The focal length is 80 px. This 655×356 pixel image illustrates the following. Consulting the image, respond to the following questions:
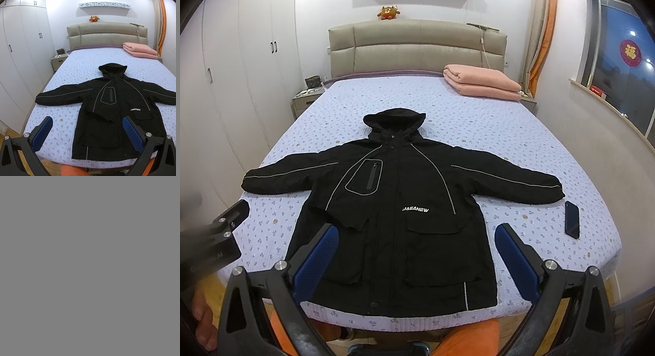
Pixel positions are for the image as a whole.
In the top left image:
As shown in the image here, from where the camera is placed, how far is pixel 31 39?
112.8cm

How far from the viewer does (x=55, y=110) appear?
0.557 m

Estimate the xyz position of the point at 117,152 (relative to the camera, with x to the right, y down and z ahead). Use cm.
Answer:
(14.3, 30.6, 29.3)

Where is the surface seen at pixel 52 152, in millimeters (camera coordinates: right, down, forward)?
(-200, 354, 330)

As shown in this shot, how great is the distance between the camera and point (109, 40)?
160.2 cm

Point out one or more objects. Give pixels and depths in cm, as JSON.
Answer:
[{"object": "large black hooded jacket", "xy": [117, 108], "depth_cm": 50.1}, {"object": "nightstand", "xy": [59, 61], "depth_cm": 189.4}, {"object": "bed", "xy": [90, 65], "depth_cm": 106.0}, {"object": "folded pink blanket", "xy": [139, 53], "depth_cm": 116.8}]

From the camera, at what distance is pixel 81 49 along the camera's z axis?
1769 mm

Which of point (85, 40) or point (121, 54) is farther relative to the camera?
point (85, 40)

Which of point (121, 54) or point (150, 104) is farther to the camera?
point (121, 54)

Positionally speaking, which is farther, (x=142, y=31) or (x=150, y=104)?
(x=142, y=31)

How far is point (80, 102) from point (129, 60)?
1.003 meters

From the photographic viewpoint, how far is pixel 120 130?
0.376m

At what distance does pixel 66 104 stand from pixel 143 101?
56.7 centimetres

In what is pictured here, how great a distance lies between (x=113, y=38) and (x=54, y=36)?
59.60 inches

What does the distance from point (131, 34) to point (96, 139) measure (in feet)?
6.932

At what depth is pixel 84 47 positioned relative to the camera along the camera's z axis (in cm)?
175.5

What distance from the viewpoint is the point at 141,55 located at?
1.169 metres

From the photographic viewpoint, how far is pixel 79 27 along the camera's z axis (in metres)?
1.521
